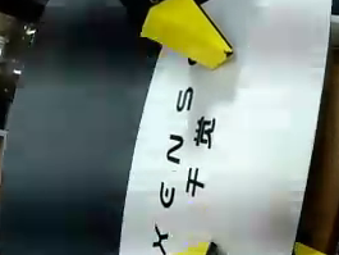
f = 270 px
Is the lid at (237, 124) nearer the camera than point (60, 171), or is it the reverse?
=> the lid at (237, 124)
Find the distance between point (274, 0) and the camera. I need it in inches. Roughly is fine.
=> 4 inches
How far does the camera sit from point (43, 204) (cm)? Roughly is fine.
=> 36 centimetres
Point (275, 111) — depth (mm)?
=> 100 millimetres
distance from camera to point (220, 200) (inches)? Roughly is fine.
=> 5 inches
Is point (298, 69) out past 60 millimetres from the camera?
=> yes
